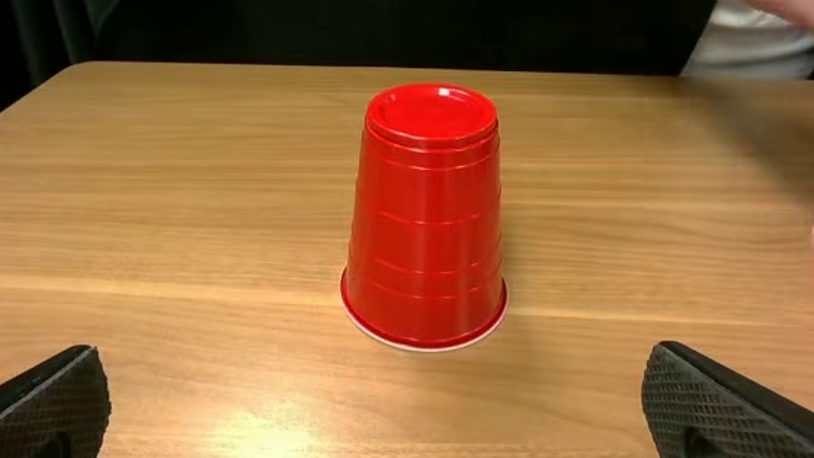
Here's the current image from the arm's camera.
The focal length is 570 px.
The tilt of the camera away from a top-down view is 53°.
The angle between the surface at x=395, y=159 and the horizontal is 77°.
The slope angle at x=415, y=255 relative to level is 83°.
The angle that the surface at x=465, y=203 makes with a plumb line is 8°.
